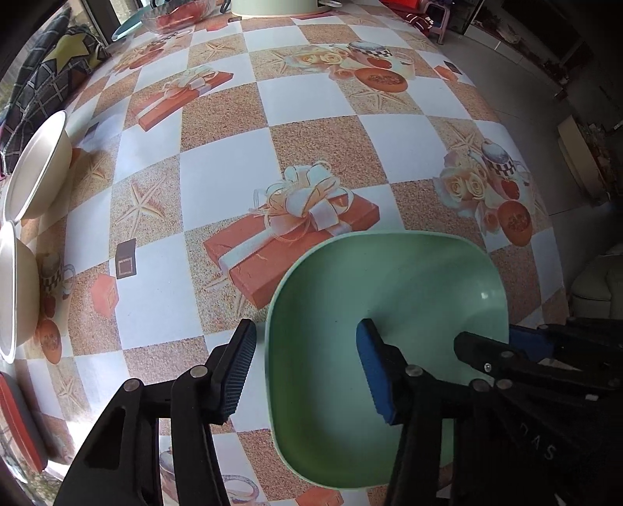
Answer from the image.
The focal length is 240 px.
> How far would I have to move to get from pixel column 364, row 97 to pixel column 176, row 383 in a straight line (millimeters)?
215
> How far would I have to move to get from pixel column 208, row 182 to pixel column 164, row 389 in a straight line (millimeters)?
119
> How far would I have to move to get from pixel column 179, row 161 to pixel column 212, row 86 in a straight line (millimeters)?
82
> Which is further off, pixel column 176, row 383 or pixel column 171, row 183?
pixel column 171, row 183
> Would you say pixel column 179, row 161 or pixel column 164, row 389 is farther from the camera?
pixel column 179, row 161
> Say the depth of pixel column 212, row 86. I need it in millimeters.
150
